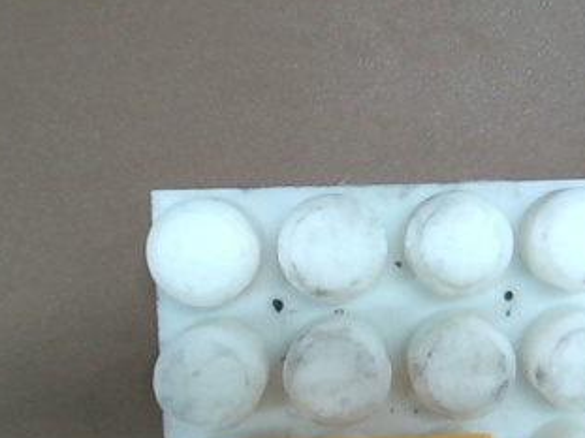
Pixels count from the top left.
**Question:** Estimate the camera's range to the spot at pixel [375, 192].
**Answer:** About 19.2 centimetres

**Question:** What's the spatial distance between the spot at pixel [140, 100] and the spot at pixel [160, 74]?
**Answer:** About 0.9 centimetres

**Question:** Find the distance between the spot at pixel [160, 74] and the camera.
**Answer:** About 20.5 centimetres

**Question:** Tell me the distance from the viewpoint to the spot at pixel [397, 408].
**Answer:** About 18.1 centimetres

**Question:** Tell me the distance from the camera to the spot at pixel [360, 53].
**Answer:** About 20.2 centimetres

